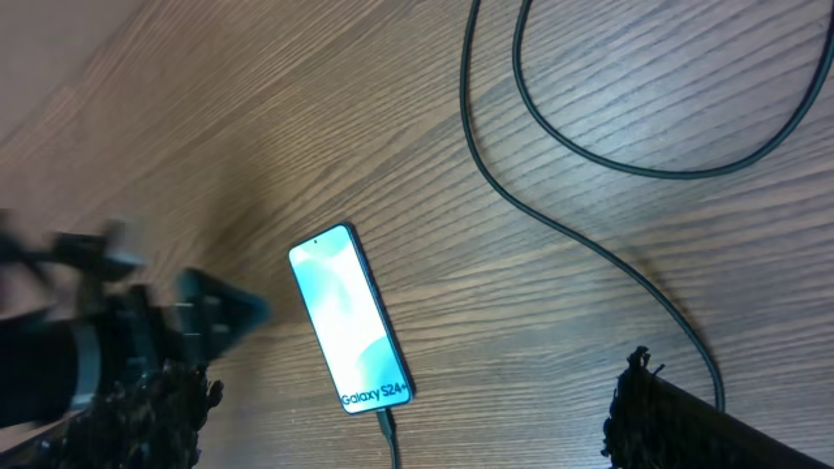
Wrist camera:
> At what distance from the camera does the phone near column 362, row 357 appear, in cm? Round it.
36 cm
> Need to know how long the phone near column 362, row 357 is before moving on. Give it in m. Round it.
0.16 m
